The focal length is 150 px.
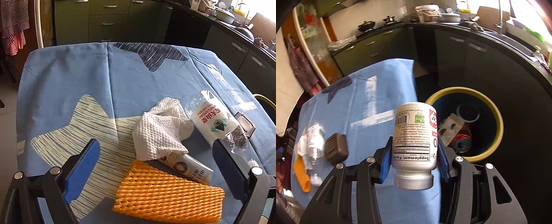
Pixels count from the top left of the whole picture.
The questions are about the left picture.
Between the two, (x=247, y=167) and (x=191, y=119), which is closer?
(x=247, y=167)

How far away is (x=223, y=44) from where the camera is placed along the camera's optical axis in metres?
0.872

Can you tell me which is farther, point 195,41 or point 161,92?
point 195,41

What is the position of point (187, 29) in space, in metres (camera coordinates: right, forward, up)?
(0.458, 1.182, 0.791)

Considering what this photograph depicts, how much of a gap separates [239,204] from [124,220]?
0.605ft

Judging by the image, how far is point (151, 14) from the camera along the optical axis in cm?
152.6

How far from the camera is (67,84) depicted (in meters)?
0.295

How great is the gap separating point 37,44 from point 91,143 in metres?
1.209

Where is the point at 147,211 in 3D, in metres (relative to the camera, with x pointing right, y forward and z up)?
(0.008, 0.141, -0.115)

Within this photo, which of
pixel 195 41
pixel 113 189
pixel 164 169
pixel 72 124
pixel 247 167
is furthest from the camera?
pixel 195 41

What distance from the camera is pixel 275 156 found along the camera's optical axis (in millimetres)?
225

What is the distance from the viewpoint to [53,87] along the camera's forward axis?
0.284 meters

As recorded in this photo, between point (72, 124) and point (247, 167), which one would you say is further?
point (72, 124)

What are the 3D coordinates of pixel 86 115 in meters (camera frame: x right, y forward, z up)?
(-0.093, 0.254, -0.007)

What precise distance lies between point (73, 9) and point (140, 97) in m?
1.564

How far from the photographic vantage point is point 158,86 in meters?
0.330

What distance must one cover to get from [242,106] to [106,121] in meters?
0.349

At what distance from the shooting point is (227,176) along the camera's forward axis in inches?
3.03

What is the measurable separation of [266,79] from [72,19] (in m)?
1.862

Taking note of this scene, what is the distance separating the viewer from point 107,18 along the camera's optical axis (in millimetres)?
1413

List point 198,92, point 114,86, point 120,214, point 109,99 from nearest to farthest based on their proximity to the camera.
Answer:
point 120,214, point 109,99, point 114,86, point 198,92

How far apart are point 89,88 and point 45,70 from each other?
152 mm

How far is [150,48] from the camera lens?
1.359 ft
